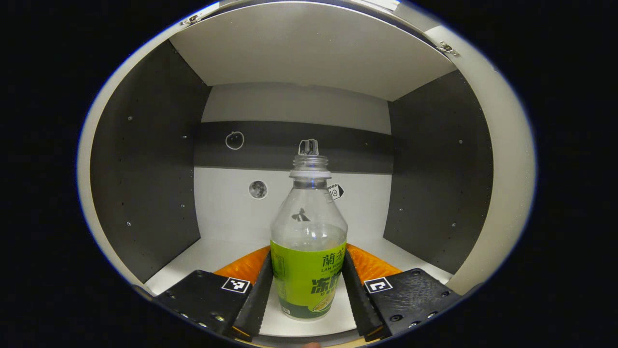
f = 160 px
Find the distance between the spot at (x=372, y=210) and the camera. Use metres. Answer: approx. 0.357 m
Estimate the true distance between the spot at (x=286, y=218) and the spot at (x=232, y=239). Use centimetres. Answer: approx. 28.3 cm
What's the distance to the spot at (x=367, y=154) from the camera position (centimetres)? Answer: approx. 33.9 cm
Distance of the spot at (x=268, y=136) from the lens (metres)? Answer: approx. 0.291 m
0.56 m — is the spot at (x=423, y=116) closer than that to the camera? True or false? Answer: true
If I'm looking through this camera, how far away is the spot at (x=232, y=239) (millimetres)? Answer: approx. 296 mm
